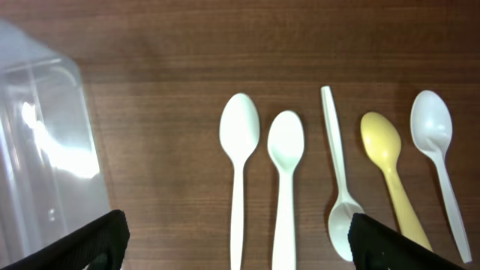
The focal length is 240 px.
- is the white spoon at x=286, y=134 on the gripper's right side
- Yes
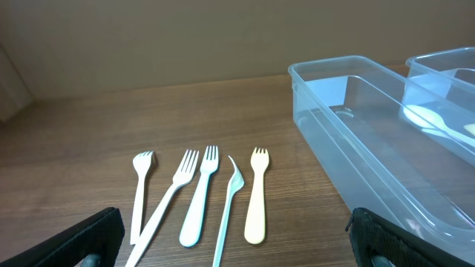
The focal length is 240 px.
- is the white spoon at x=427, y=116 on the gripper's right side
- Yes
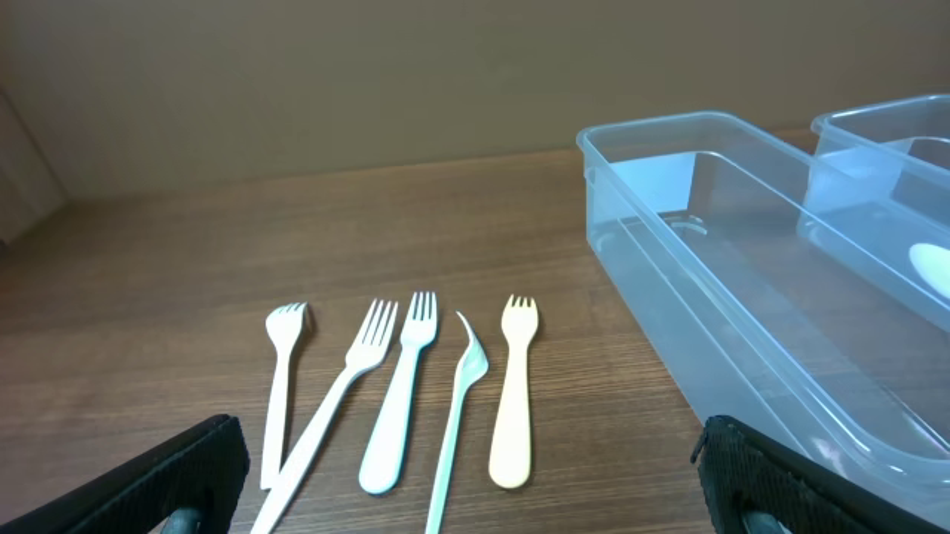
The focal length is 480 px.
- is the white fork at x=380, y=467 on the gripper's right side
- No
